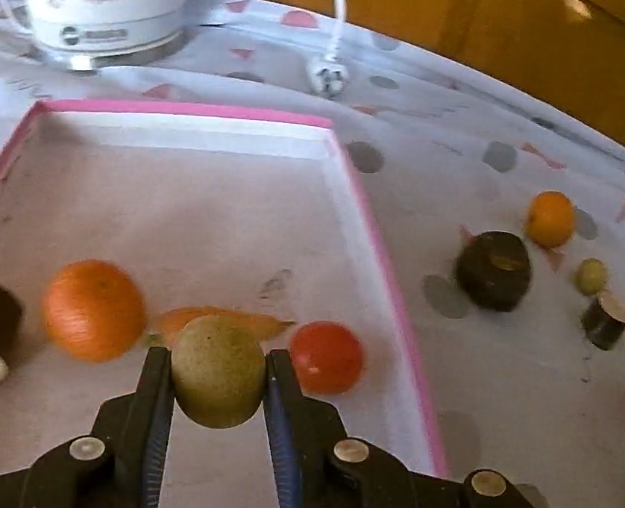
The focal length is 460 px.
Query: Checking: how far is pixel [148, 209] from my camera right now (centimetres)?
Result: 22.7
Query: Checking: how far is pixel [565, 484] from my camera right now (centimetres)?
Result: 18.2
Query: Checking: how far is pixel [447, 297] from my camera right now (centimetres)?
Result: 24.3
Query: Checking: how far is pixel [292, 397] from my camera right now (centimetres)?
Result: 9.4
